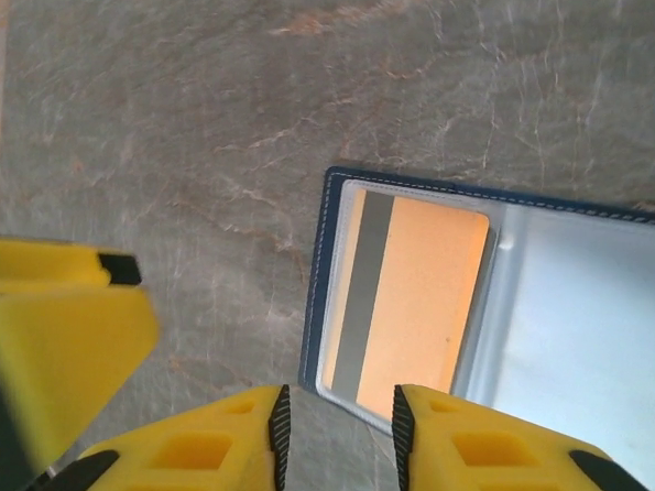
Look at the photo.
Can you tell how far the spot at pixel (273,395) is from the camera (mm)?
82
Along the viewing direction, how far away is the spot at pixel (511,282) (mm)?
138
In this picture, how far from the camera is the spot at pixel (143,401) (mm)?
299
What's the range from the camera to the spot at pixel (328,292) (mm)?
187
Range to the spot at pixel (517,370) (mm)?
138
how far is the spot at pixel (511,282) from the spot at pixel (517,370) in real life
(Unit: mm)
29
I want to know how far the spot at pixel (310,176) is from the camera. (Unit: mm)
197
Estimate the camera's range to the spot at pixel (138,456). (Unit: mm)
63
